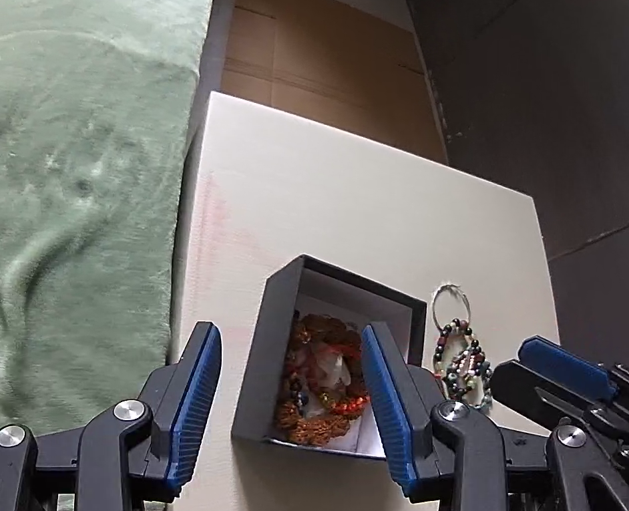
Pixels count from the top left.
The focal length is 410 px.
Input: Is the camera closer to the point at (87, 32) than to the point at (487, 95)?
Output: Yes.
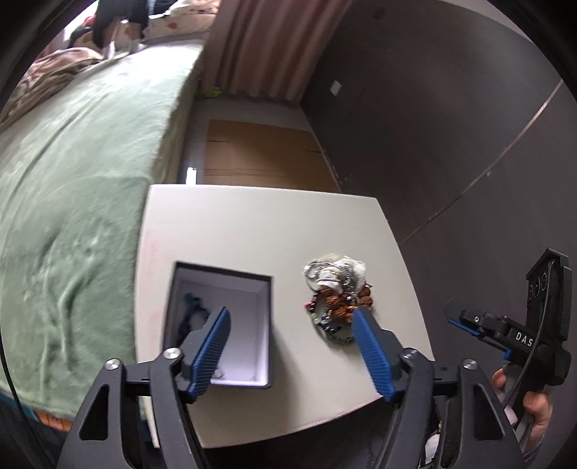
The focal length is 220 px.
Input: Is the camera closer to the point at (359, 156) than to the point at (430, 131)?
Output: No.
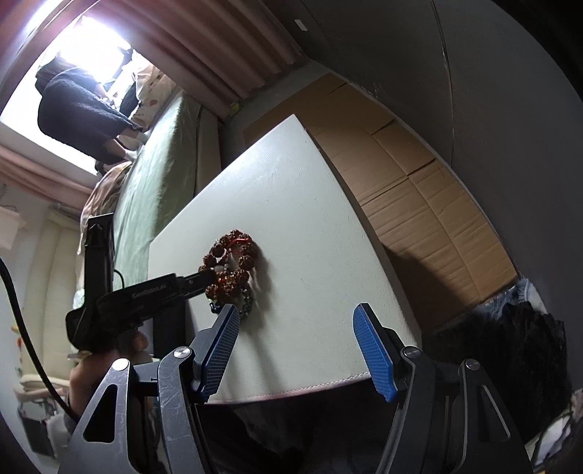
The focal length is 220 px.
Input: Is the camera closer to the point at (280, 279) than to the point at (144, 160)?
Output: Yes.
